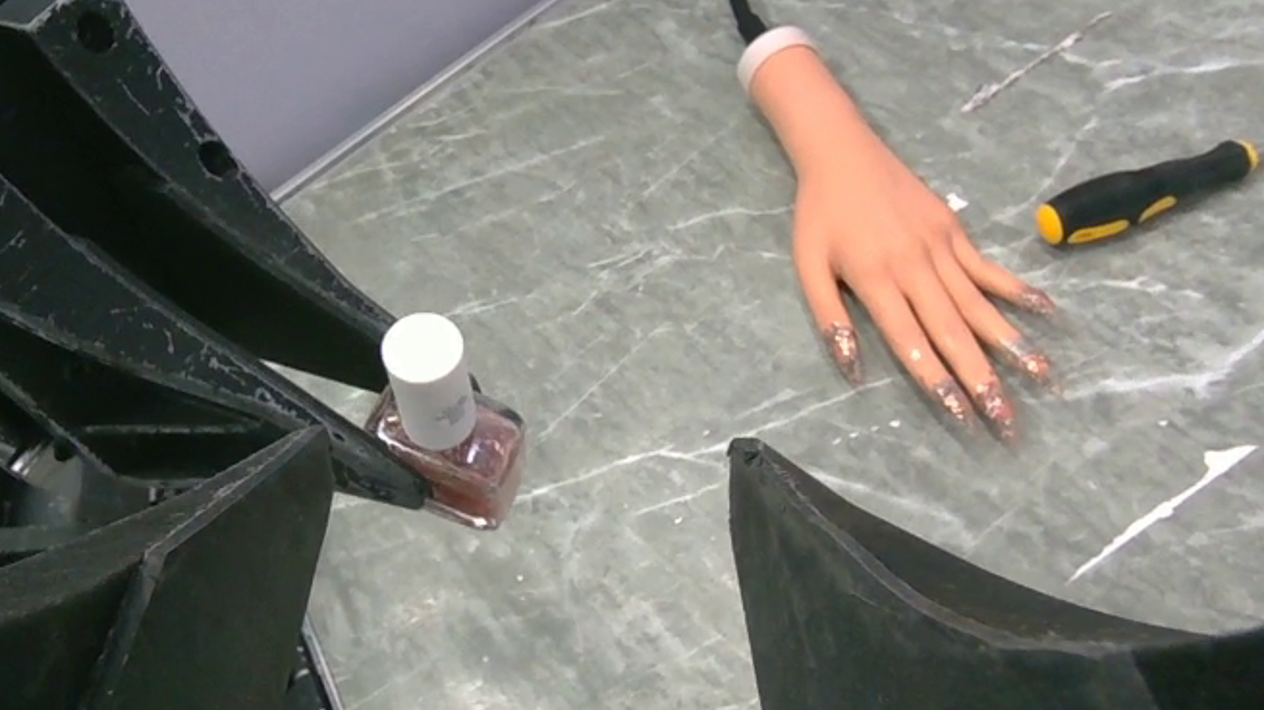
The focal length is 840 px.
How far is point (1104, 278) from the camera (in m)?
0.42
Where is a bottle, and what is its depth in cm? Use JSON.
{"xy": [448, 431], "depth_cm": 18.1}
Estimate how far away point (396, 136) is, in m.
0.64
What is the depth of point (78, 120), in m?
0.17
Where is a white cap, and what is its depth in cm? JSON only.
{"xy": [425, 363], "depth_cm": 15.9}
